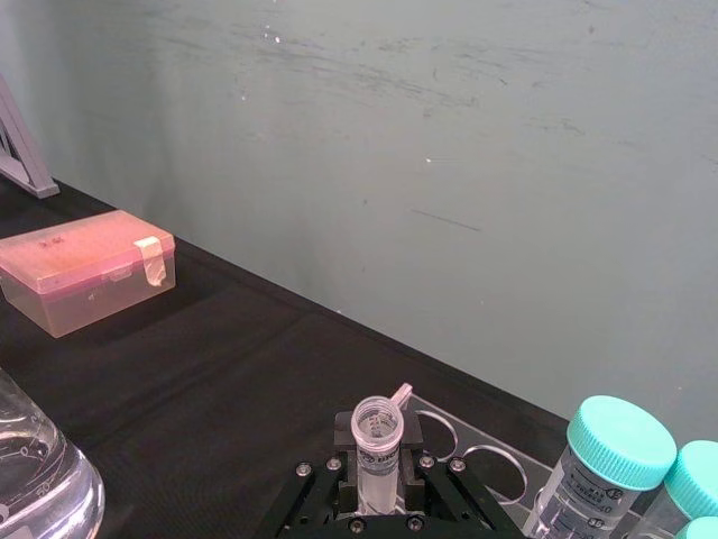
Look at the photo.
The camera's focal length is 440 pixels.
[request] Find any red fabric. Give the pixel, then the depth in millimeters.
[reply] I can't see the red fabric here.
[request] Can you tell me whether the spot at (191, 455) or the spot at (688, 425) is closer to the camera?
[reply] Looks like the spot at (191, 455).
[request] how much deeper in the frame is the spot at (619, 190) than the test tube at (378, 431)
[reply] by 420 millimeters
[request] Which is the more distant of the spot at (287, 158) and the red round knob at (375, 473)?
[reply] I don't see the red round knob anywhere in the frame.
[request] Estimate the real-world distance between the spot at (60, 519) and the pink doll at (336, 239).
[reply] I don't see any pink doll in this image.
